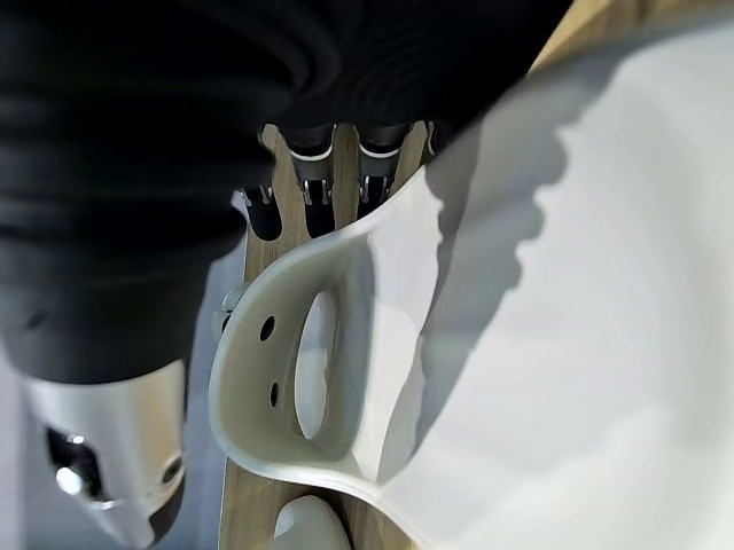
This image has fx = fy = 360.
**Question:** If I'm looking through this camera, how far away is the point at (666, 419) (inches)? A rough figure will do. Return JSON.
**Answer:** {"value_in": 3}

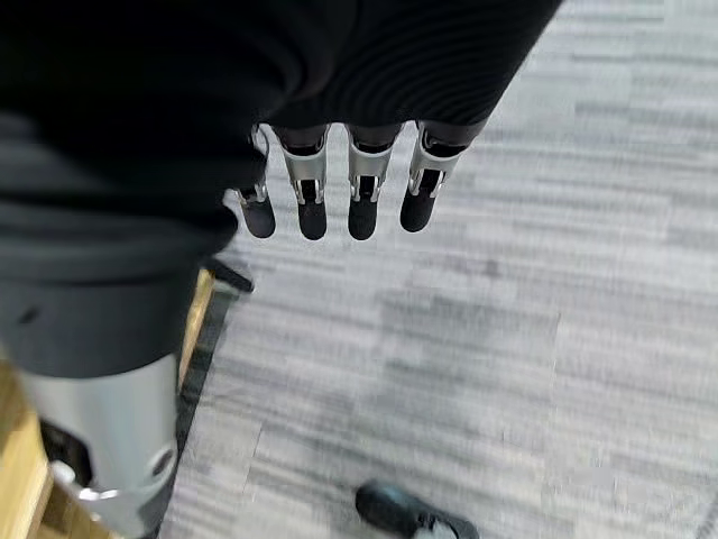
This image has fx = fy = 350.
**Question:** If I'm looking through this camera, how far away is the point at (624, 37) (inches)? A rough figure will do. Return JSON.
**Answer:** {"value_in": 33}

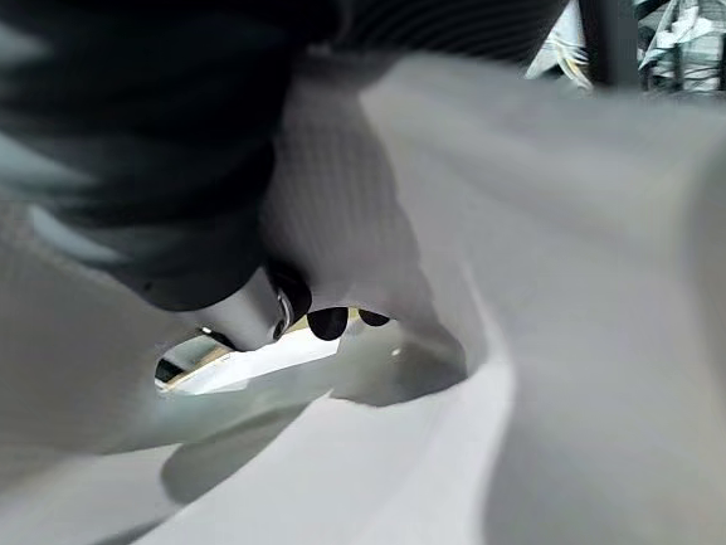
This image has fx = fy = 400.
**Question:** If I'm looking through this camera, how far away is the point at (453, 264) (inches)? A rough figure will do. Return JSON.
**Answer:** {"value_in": 3}

